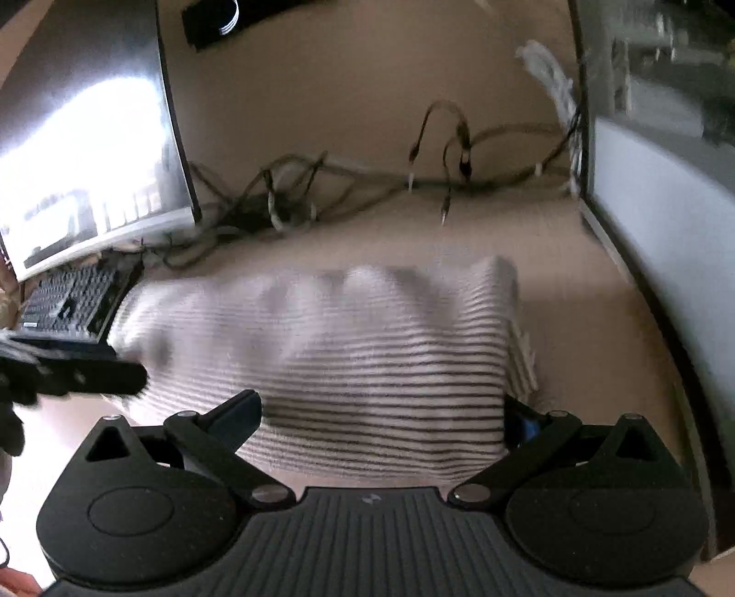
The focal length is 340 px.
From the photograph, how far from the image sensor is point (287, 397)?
13.2 centimetres

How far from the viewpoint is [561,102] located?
0.29 m

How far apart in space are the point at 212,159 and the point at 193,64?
0.17 metres

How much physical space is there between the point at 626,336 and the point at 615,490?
194mm

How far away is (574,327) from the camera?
211 mm

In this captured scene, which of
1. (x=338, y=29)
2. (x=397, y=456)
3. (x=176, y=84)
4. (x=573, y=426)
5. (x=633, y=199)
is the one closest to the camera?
(x=573, y=426)

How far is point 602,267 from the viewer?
0.25m

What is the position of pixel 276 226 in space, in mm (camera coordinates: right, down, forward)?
(-118, -106, 401)

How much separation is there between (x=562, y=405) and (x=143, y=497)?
19.4cm

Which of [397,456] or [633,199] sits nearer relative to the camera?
[397,456]

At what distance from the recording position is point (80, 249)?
0.36m

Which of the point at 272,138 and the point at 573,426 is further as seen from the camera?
the point at 272,138

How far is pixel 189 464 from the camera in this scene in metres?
0.07

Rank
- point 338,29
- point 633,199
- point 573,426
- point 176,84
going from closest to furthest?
point 573,426
point 633,199
point 338,29
point 176,84

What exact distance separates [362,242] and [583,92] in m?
0.29

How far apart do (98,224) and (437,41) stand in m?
0.47

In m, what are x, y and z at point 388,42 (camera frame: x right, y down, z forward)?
(0.019, -0.319, 0.313)

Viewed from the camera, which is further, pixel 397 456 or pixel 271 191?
pixel 271 191

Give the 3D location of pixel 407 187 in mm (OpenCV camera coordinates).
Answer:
(42, -153, 399)

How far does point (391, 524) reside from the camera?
49mm

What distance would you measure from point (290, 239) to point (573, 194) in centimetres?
36.4

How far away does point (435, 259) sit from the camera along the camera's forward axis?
31.4 centimetres

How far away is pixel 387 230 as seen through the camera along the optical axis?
0.38 meters
